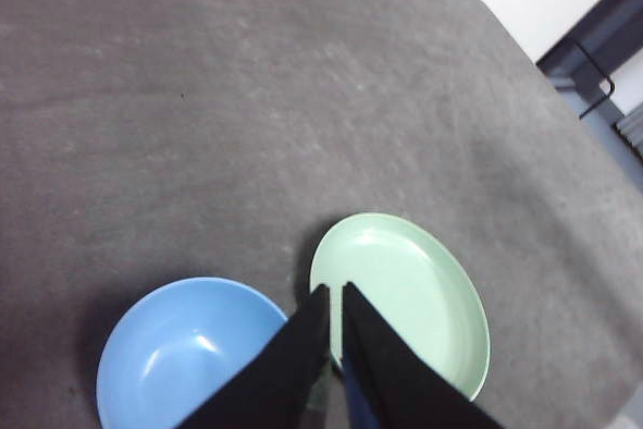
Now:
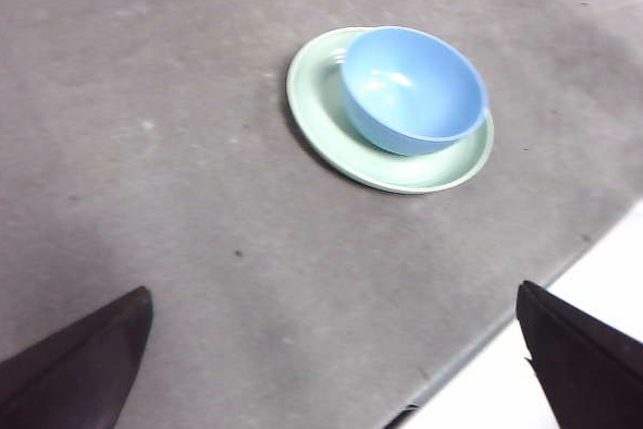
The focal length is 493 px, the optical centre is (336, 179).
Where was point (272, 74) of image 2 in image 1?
[290, 249]
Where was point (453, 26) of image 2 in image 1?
[454, 214]
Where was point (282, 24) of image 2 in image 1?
[304, 191]
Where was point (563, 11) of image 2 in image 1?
[545, 210]
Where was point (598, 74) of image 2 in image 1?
[573, 283]
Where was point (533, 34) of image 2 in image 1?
[521, 232]
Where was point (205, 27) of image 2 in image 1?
[232, 186]
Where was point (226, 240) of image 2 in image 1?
out of view
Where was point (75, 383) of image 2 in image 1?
on the gripper
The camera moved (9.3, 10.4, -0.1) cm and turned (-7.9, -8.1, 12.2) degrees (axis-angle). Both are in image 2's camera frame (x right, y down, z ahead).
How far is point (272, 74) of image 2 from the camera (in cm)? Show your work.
In image 1: (290, 249)
Lens distortion: small
Without the rotation = (290, 249) rotated by (7.9, 8.1, -12.2) degrees = (368, 182)
Disparity in y = 182 − 74 = 108 px
Pixels from centre = 182 − 179 = 3 px
Depth = (focal length × move down − pixels from centre × move ahead) ÷ disparity = (493 × 10.4 − 3 × (-0.1)) ÷ 108 = (5127.2 − (-0.3)) ÷ 108 = 5127.5 ÷ 108 = 47.5 cm
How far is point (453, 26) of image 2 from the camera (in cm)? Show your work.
In image 1: (454, 214)
Lens distortion: small
Without the rotation = (454, 214) rotated by (7.9, 8.1, -12.2) degrees = (529, 112)
Disparity in y = 112 − 26 = 86 px
Pixels from centre = 112 − 179 = -67 px
Depth = (focal length × move down − pixels from centre × move ahead) ÷ disparity = (493 × 10.4 − (-67) × (-0.1)) ÷ 86 = (5127.2 − 6.7) ÷ 86 = 5120.5 ÷ 86 = 59.5 cm
